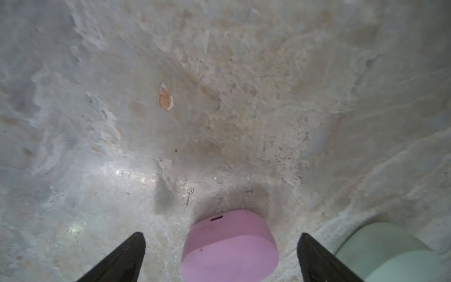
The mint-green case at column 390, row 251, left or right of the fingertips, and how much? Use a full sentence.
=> Compared with the fingertips, the mint-green case at column 390, row 251 sits off to the side by 11cm right.
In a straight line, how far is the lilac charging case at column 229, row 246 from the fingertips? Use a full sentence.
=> The lilac charging case at column 229, row 246 is located 1cm from the end effector's fingertips.
